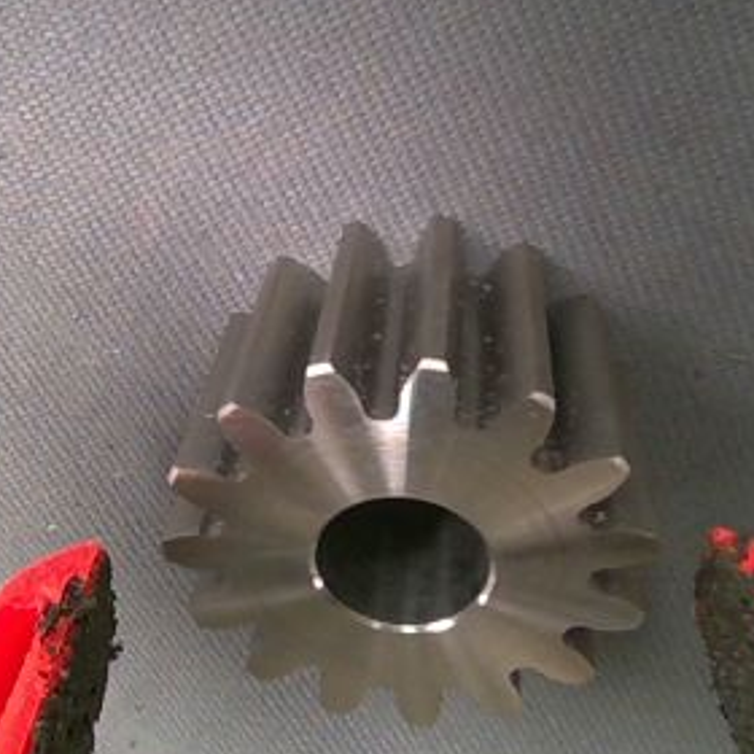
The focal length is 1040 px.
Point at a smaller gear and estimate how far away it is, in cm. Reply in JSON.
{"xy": [405, 488], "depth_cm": 8.1}
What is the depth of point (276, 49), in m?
0.090
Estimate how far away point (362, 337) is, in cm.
8.4
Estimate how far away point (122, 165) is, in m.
0.097
